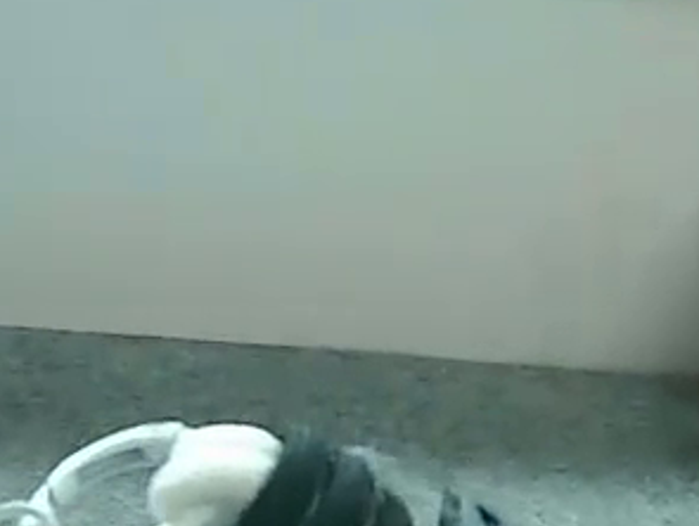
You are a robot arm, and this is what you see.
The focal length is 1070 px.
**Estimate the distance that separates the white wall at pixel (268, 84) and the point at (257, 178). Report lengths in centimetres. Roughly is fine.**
My estimate is 5 centimetres.

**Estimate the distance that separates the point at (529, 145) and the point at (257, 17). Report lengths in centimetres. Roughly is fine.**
My estimate is 16 centimetres.

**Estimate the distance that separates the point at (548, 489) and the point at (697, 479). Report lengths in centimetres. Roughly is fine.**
My estimate is 10 centimetres.

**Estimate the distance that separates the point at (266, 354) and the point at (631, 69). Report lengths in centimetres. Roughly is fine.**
My estimate is 25 centimetres.

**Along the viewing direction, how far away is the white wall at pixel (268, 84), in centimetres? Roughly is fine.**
Approximately 55 centimetres.

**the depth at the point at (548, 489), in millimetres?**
Around 525 millimetres.

